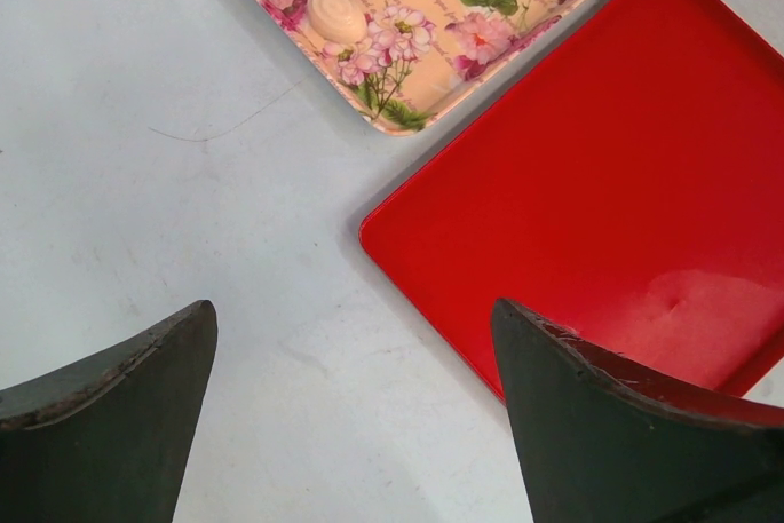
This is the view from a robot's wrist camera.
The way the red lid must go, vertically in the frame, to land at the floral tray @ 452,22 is up.
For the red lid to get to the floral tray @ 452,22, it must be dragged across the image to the left.
